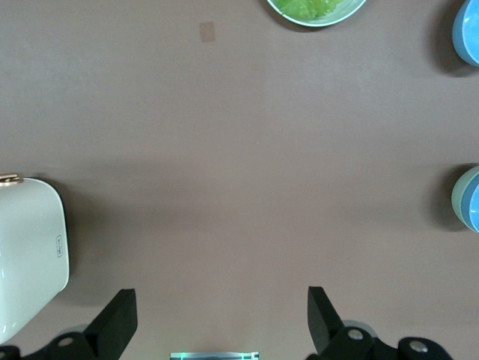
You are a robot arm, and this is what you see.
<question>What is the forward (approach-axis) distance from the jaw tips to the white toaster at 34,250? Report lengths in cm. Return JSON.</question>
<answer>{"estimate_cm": 28.7}</answer>
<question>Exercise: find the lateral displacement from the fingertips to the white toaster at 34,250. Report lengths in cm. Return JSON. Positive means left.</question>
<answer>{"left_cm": 32.1}</answer>
